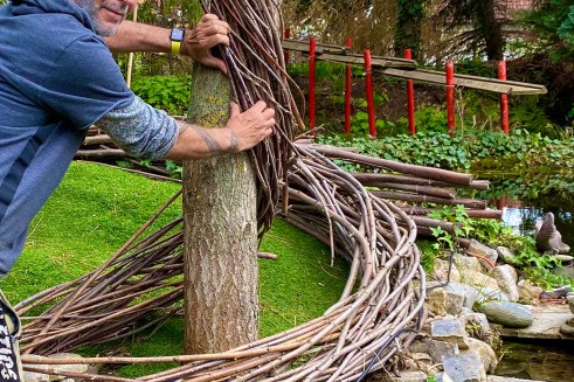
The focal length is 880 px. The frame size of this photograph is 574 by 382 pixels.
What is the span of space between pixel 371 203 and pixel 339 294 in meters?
0.47

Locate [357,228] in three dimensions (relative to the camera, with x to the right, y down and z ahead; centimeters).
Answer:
(32, 17, 410)

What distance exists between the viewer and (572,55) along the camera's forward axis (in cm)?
1388

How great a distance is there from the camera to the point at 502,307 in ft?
15.7

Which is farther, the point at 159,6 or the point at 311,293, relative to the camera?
the point at 159,6

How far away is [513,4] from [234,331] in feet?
56.6

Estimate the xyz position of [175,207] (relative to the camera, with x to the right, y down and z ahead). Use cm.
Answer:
(-63, 9, 495)

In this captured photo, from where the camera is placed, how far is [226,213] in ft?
10.6

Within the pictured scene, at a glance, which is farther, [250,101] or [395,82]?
[395,82]

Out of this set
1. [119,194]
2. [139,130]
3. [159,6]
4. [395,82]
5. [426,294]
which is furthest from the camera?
[395,82]

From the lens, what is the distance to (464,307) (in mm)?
4548

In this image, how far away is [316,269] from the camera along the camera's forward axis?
4474 mm

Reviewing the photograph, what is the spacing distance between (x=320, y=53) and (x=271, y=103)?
36.2ft

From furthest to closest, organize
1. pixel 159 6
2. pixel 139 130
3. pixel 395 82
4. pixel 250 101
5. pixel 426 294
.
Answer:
pixel 395 82 > pixel 159 6 > pixel 426 294 > pixel 250 101 > pixel 139 130

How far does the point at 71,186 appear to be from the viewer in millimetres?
5199

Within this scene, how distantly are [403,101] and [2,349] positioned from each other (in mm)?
14666

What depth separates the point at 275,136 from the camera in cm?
328

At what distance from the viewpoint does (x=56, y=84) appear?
2.55 meters

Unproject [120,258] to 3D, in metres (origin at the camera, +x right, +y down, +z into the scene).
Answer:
(-0.74, 0.30, 3.85)

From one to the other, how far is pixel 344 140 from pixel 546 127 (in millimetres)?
4660

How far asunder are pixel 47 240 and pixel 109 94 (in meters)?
2.43

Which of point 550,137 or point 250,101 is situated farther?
point 550,137

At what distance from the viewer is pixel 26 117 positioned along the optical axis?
8.39ft
